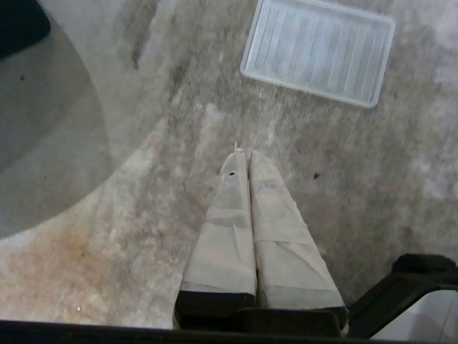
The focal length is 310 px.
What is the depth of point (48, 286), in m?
0.595
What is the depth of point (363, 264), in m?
0.580
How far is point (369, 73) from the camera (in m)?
0.598
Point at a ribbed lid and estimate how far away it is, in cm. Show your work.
Pixel: (317, 49)
Endpoints: (250, 30), (386, 64)
Size in the image = √((386 − 250)² + (64 − 30)²) = 140 px
True size ≈ 27.4 cm
Distance = focal length × true size ÷ size in the image = 310 × 27.4 ÷ 140 = 60.7 cm
